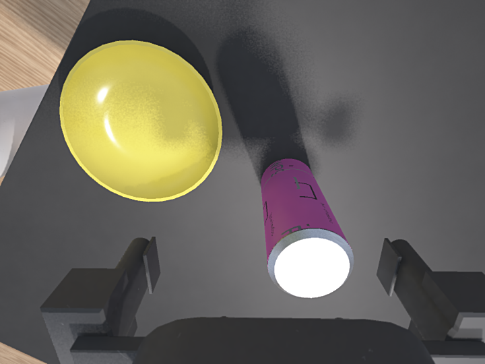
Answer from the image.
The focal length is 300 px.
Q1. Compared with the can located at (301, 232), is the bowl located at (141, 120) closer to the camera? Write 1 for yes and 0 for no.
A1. 0

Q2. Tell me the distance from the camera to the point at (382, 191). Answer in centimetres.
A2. roughly 30.4 centimeters

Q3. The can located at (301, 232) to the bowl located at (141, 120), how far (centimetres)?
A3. roughly 18.8 centimeters

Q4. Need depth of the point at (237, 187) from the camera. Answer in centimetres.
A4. roughly 30.6 centimeters

